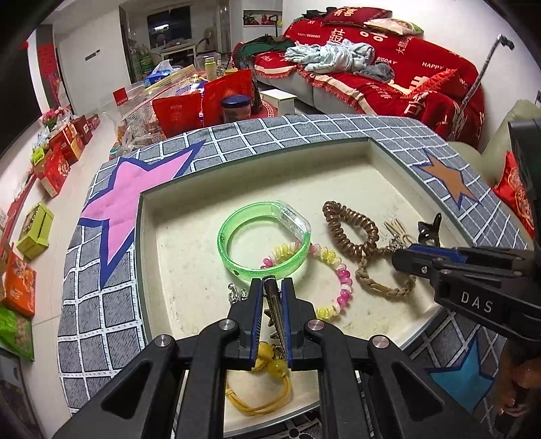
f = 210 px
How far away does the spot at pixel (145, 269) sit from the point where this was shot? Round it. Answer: about 5 inches
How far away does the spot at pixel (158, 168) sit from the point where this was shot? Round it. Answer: about 10 inches
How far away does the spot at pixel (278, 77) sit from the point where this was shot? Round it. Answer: about 59 inches
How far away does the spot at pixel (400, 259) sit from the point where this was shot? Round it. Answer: about 6 inches
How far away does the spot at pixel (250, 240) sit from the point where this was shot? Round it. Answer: about 7 inches
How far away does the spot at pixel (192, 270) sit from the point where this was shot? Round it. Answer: about 6 inches
